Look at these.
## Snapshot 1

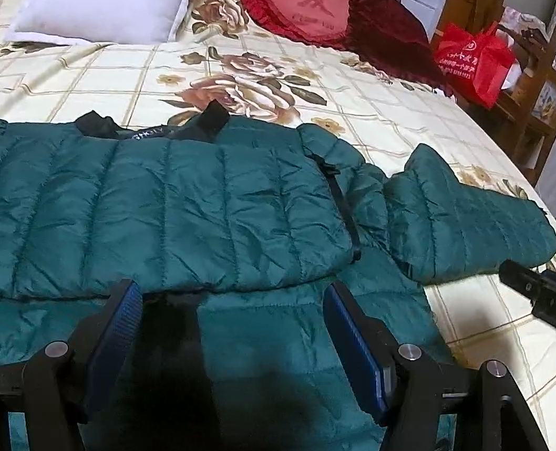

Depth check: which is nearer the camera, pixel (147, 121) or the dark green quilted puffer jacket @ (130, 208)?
That would be the dark green quilted puffer jacket @ (130, 208).
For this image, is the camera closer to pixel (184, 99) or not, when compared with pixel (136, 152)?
no
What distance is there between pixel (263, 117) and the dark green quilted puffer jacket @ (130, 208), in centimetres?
Roughly 28.4 centimeters.
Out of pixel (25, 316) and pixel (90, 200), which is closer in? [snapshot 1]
Pixel (25, 316).
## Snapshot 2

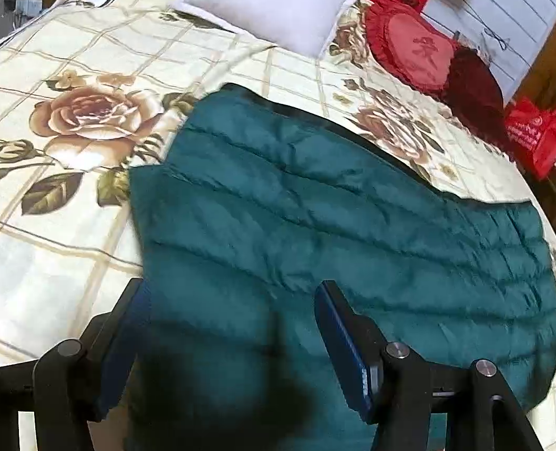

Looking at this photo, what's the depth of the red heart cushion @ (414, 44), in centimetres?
Close to 98.0 centimeters.
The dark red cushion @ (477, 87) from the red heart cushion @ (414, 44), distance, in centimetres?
37.5 centimeters or so.
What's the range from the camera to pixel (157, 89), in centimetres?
39.7 centimeters.
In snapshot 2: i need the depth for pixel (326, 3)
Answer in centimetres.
Depth: 70.4 centimeters.
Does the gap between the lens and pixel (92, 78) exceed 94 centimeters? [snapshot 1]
no
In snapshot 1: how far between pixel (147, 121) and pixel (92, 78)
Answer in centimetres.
It comes to 17.2 centimeters.
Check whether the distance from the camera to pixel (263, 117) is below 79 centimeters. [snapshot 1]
yes
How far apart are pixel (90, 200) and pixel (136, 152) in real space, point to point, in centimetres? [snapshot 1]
~6.1 centimeters
